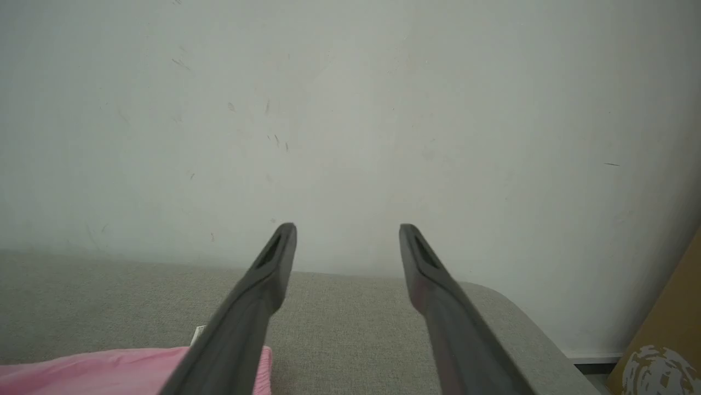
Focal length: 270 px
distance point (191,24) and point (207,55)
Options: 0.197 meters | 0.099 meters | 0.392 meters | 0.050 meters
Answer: 0.050 meters
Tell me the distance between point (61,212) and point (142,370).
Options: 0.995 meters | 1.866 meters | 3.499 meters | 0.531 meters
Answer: 0.531 meters
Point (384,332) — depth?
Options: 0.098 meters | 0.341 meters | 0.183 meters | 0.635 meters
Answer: 0.341 meters
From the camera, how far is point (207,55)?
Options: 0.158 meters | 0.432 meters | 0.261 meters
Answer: 0.432 meters
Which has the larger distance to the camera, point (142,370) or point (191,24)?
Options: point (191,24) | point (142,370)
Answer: point (191,24)
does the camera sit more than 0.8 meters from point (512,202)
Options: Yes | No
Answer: No
